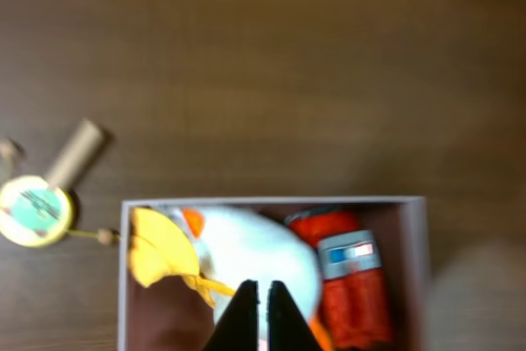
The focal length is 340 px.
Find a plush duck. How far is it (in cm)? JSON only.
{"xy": [213, 244], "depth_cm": 20.8}
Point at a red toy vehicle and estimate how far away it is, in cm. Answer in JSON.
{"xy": [355, 311], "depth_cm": 23.8}
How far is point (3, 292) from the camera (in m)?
0.248
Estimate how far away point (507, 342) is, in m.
0.346
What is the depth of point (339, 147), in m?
0.327
